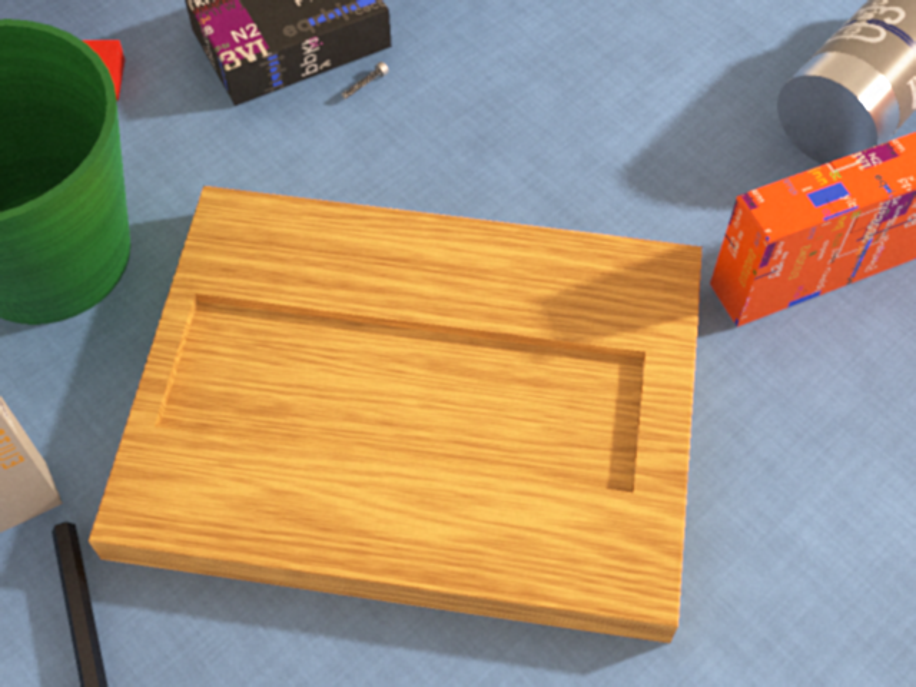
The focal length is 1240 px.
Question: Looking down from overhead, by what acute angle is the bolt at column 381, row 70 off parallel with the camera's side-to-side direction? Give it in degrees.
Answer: around 45 deg

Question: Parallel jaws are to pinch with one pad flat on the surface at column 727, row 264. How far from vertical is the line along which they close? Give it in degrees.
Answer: around 90 deg

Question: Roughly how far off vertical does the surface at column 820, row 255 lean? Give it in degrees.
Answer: around 0 deg

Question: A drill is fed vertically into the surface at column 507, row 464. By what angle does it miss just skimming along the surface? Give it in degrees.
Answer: around 90 deg

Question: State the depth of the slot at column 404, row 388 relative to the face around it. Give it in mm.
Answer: around 5 mm

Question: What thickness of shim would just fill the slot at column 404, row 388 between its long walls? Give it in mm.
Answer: around 52 mm

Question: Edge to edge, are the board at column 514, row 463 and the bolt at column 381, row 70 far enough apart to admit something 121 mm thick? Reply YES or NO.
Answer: NO

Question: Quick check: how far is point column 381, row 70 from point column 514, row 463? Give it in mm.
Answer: around 183 mm

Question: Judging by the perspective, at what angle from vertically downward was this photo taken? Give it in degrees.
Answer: around 31 deg

